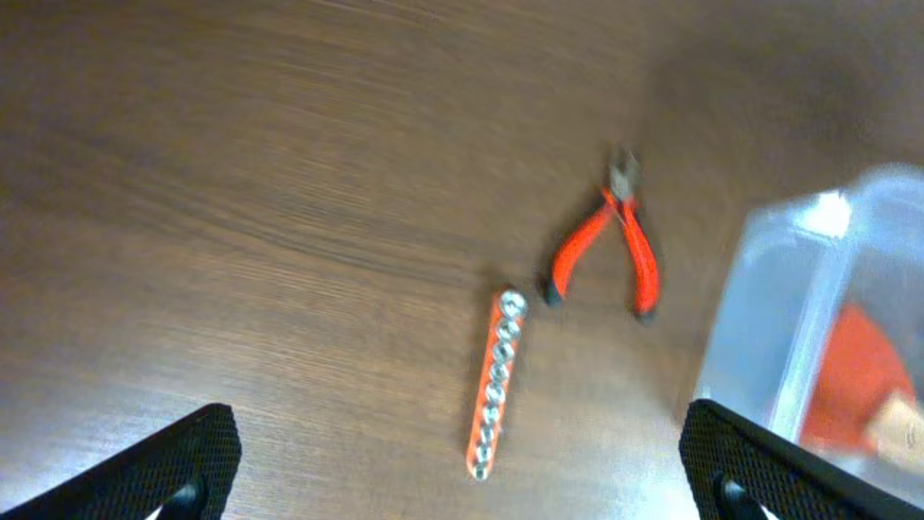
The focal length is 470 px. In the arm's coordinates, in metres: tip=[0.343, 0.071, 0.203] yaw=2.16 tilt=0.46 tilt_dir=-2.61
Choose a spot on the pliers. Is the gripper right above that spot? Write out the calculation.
Pliers: pixel (617, 204)
Spot straight below the gripper: (452, 312)
Error right in the image ≈ 0.107 m
Error up in the image ≈ 0.073 m
Image right, in the arm's axes = (cos(yaw), sin(yaw)) = (cos(2.16), sin(2.16)) = (-0.556, 0.831)
Image up, in the arm's axes = (-sin(yaw), cos(yaw)) = (-0.831, -0.556)
Move = error right × image right + error up × image up = 0.107 × (-0.556, 0.831) + 0.073 × (-0.831, -0.556) = (-0.120, 0.048) m
Target = tip + move = (0.343, 0.071) + (-0.120, 0.048) = (0.223, 0.119) m
Distance to move = √((-0.120)² + 0.048²) = 0.129 m
Lined up (within 0.02 m)? 0.129 ≥ 0.02, so no
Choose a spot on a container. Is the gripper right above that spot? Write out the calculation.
Container: pixel (832, 244)
Spot straight below the gripper: (452, 312)
Error right in the image ≈ 0.178 m
Error up in the image ≈ 0.043 m
Image right, in the arm's axes = (cos(yaw), sin(yaw)) = (cos(2.16), sin(2.16)) = (-0.556, 0.831)
Image up, in the arm's axes = (-sin(yaw), cos(yaw)) = (-0.831, -0.556)
Move = error right × image right + error up × image up = 0.178 × (-0.556, 0.831) + 0.043 × (-0.831, -0.556) = (-0.135, 0.124) m
Target = tip + move = (0.343, 0.071) + (-0.135, 0.124) = (0.208, 0.195) m
Distance to move = √((-0.135)² + 0.124²) = 0.183 m
Lined up (within 0.02 m)? 0.183 ≥ 0.02, so no
